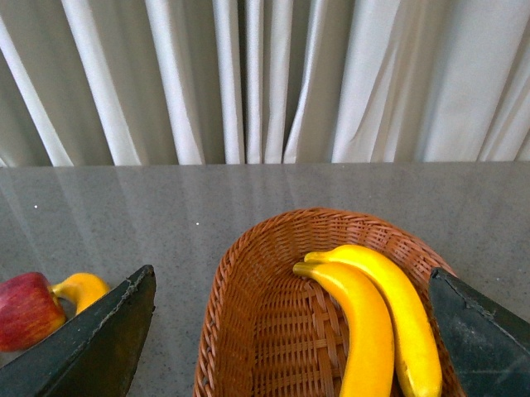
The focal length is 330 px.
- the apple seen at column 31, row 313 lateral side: left
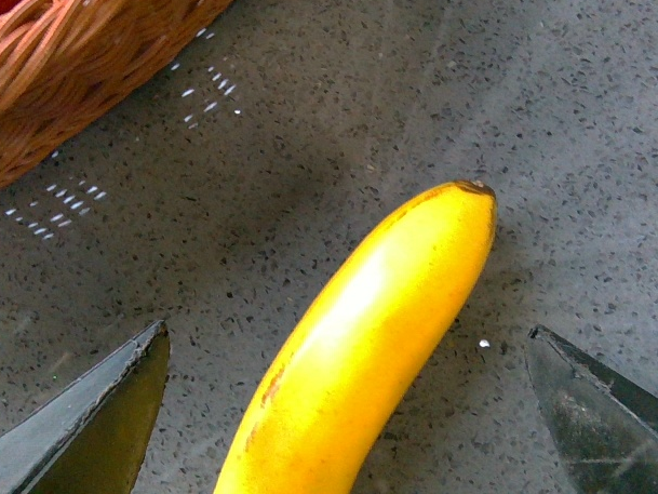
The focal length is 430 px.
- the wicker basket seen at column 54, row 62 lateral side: left
